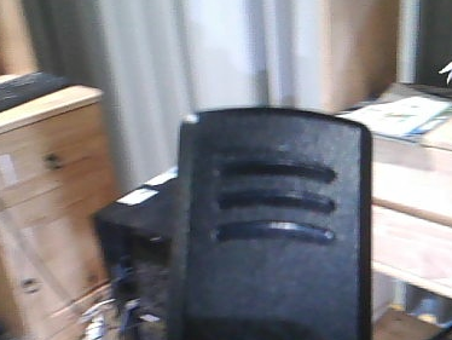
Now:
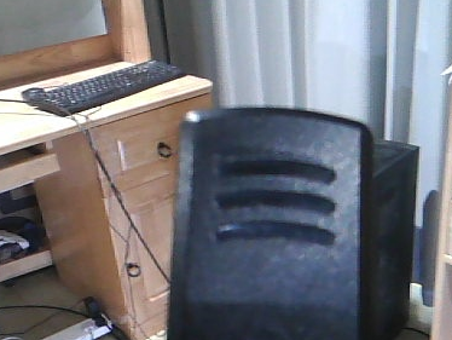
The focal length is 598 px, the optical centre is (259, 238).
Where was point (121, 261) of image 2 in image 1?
[18, 279]
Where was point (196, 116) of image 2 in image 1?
moved
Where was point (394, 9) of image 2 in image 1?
[271, 15]
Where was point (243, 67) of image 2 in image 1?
[135, 75]
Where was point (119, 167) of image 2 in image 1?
[6, 182]
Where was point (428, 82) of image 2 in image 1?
[308, 85]
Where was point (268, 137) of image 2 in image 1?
moved
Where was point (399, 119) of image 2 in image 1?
hidden
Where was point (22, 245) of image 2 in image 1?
out of view
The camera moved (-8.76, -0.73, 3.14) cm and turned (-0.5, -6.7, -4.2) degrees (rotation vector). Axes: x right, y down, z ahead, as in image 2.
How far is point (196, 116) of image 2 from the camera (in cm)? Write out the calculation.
Match in image 1: it moved, so can't triangulate
Depth ≈ 10.2 cm
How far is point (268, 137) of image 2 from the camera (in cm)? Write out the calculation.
Match in image 1: it moved, so can't triangulate
Depth ≈ 10.3 cm
